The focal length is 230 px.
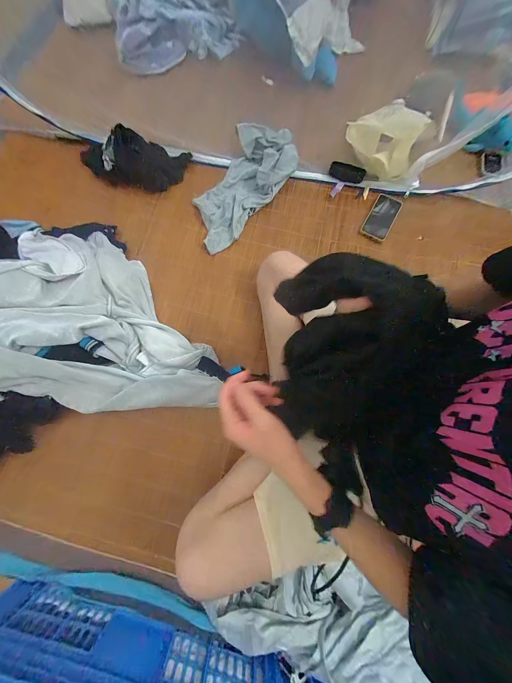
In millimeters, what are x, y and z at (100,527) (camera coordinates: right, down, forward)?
(-336, 399, 484)

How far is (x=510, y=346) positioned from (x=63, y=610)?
803 millimetres

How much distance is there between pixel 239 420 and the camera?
10.66 inches

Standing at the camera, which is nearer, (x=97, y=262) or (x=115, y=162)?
(x=97, y=262)

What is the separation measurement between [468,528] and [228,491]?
1.103ft

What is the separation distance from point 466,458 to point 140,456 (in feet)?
1.95

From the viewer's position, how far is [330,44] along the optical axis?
2.359 ft

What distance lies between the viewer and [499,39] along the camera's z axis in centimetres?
72.7

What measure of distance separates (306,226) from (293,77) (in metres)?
0.58

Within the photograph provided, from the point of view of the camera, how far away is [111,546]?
1.561ft

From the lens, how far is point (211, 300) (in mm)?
653

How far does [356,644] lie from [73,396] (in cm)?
71.7

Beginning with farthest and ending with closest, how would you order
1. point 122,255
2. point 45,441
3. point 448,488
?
point 122,255
point 45,441
point 448,488

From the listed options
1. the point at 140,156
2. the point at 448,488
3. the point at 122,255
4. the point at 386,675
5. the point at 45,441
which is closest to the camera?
the point at 448,488

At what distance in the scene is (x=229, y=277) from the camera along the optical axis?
2.203 feet

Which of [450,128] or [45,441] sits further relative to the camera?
[450,128]

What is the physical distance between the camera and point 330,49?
0.73 metres

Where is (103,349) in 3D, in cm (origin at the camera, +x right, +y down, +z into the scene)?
(-38.1, 2.0, 56.2)

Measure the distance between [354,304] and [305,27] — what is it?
90.2 cm

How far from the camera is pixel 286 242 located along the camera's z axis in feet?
2.32

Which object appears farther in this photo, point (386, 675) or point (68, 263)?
point (68, 263)

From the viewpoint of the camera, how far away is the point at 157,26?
0.76 meters

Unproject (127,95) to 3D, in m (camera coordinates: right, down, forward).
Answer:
(-0.542, -1.036, 0.952)
